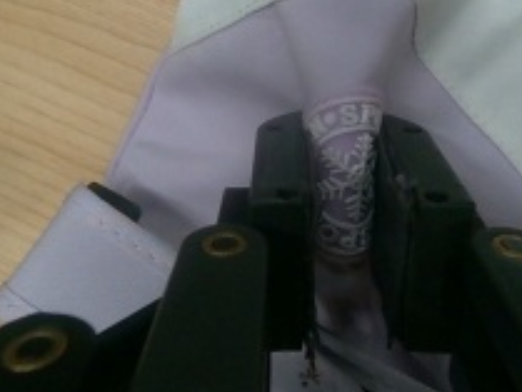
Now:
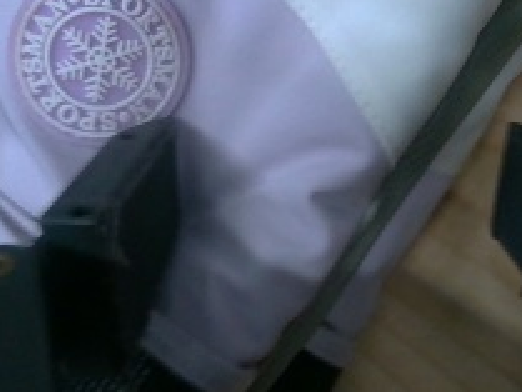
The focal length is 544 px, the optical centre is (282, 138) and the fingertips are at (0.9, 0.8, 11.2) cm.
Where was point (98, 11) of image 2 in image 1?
[357, 129]
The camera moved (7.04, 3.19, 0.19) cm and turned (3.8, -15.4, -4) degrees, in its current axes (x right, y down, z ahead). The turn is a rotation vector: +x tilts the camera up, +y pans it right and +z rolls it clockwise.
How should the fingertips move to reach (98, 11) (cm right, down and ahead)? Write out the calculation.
Same point in image 1: (357, 129)
Lens distortion: small
Corrected for the turn = (357, 129) rotated by (-3.8, 15.4, 4) degrees = (515, 177)
Disparity in x = 515 - 98 = 417 px
Pixels from centre = 515 - 282 = 233 px
Depth = (focal length · move right - pixels from centre · move ahead) / disparity = (544 · 7.04 - 233 · 0.19) / 417 = (3829.76 - 44.27) / 417 = 3785.49 / 417 = 9.1 cm
Right of the camera = (x - centre x) · depth / focal length = (98 - 282) · 9.1 / 544 = -3.1 cm
Down from the camera = (y - centre y) · depth / focal length = (11 - 138) · 9.1 / 544 = -2.1 cm
Offset = (right, down, depth) - fingertips = (-3.1, -2.1, 9.1) - (0.9, 0.8, 11.2) = (-4.0, -2.9, -2.1) cm
Would the fingertips close on that exact spot? no
